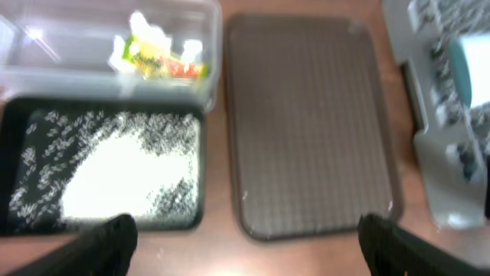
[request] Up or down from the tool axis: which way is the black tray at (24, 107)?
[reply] down
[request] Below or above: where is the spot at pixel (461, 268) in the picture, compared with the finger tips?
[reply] below
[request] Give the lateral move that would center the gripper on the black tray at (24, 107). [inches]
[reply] left 12.6 inches
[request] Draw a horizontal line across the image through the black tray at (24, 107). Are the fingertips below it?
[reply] yes
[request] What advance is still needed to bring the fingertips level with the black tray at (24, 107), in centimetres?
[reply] 26.6 centimetres
